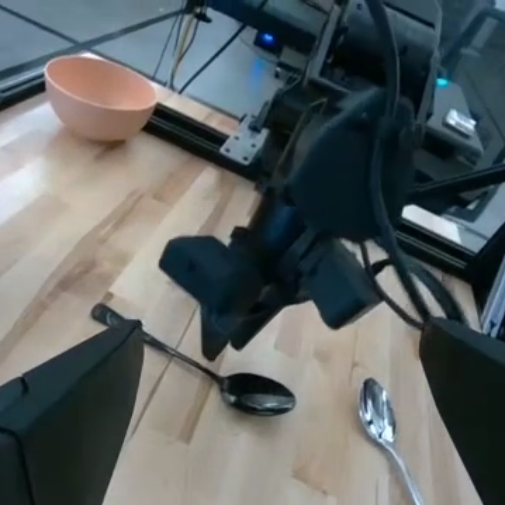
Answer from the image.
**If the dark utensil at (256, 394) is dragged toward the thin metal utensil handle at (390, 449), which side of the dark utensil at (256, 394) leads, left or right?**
Right.

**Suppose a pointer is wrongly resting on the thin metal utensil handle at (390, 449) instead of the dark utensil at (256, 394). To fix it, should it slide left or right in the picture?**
Left.

